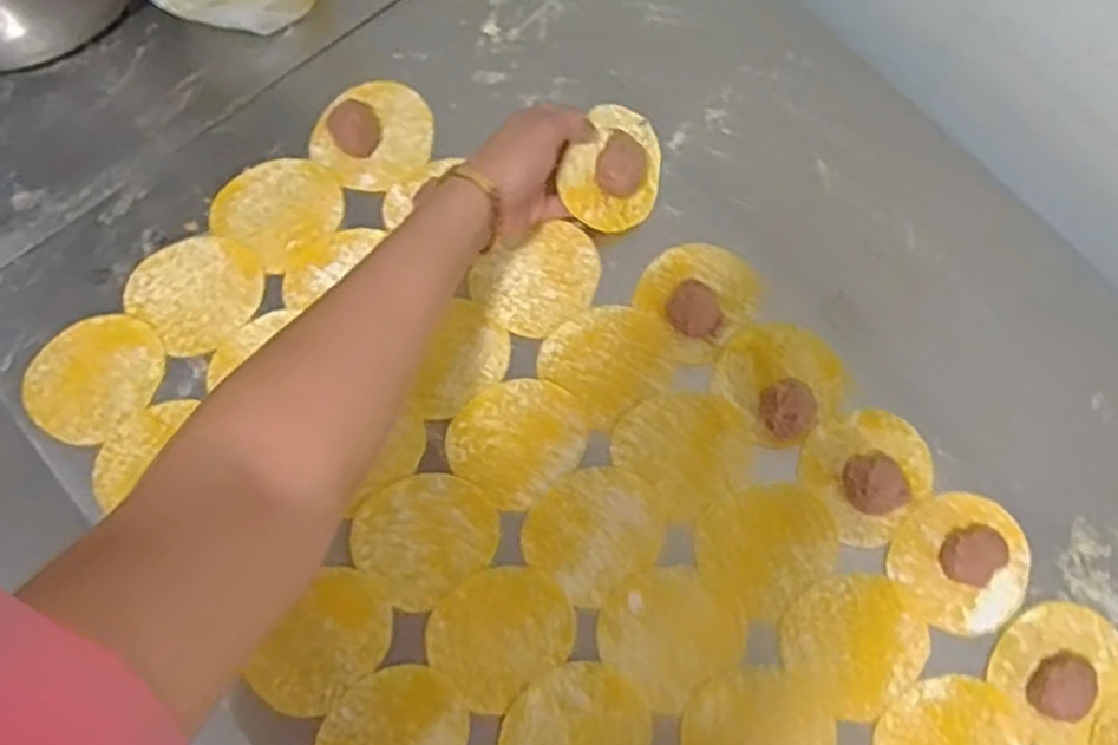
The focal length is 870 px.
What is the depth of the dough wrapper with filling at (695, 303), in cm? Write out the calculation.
Endpoints: (755, 273), (674, 360)
Actual size ≈ 7.9 cm
Size in pixels = √((755 - 674)² + (360 - 273)²) = 119 px
Distance = focal length · actual size / size in pixels = 870 · 7.9 / 119 = 57.8 cm
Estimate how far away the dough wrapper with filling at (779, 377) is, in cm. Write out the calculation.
Endpoints: (738, 327), (827, 423)
Actual size ≈ 8.4 cm
Size in pixels = √((827 - 738)² + (423 - 327)²) = 131 px
Distance = focal length · actual size / size in pixels = 870 · 8.4 / 131 = 55.8 cm
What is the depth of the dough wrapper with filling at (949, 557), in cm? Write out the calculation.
Endpoints: (885, 565), (1030, 565)
Actual size ≈ 8.8 cm
Size in pixels = 1030 - 885 = 145 px
Distance = focal length · actual size / size in pixels = 870 · 8.8 / 145 = 52.8 cm
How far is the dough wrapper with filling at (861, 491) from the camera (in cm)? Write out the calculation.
Endpoints: (817, 427), (892, 535)
Actual size ≈ 8.2 cm
Size in pixels = √((892 - 817)² + (535 - 427)²) = 131 px
Distance = focal length · actual size / size in pixels = 870 · 8.2 / 131 = 54.5 cm
